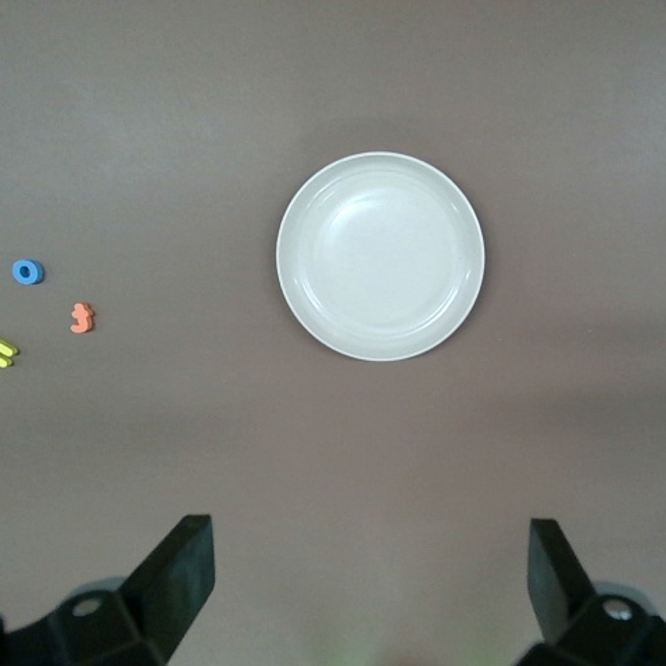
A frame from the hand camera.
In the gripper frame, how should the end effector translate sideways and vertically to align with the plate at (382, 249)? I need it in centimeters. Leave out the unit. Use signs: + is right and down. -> (-1.4, -10.1)
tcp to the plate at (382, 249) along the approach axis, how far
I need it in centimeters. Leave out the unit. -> 37.9
